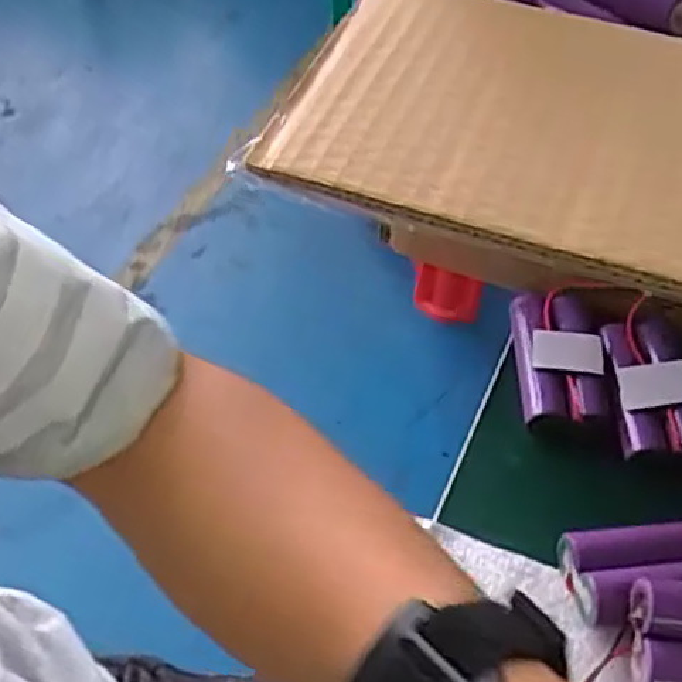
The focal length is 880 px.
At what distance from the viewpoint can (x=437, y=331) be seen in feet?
4.463

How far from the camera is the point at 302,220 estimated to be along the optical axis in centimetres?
135.6

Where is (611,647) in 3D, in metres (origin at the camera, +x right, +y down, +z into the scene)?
(0.093, 0.104, 0.304)

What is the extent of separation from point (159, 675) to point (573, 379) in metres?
0.297

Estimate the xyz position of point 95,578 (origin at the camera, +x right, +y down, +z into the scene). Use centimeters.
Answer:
(-18.4, 17.8, 71.1)

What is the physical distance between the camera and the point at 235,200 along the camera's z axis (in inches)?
55.08

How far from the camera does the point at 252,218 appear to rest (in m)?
1.393

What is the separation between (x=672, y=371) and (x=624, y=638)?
0.113m

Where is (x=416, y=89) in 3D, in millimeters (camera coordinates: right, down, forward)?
(25, -83, 285)

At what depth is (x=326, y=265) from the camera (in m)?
1.390

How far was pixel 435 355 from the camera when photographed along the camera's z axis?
4.515 feet

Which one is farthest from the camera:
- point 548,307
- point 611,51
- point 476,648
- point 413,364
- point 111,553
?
point 413,364

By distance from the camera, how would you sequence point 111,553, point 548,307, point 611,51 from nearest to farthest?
point 611,51
point 548,307
point 111,553

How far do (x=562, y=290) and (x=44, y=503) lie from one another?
0.467 meters

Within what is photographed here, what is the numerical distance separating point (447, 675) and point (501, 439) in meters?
0.158

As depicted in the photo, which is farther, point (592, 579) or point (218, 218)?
point (218, 218)

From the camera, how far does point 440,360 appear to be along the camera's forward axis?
1376 millimetres

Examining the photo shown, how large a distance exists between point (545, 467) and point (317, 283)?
1.071 meters

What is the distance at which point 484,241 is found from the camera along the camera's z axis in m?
0.240

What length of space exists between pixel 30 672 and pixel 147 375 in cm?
24.0

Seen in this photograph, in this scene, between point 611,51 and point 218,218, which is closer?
point 611,51

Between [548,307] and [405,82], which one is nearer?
[405,82]

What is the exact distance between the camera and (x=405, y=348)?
1.399 meters
